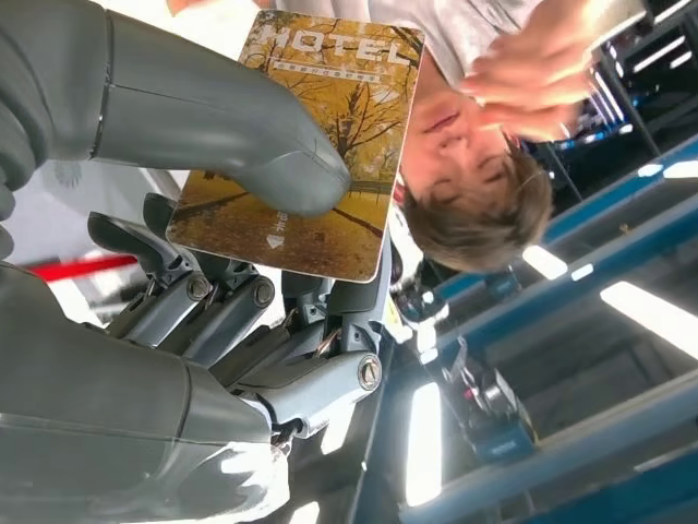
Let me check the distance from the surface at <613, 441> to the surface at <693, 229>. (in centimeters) Around 212.5 cm
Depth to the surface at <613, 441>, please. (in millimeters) Around 2112 mm
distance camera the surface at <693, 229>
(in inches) Around 135.2 in
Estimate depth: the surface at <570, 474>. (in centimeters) Around 221.3 cm
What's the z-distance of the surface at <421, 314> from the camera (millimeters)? Around 2173 mm
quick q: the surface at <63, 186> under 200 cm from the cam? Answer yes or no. Yes
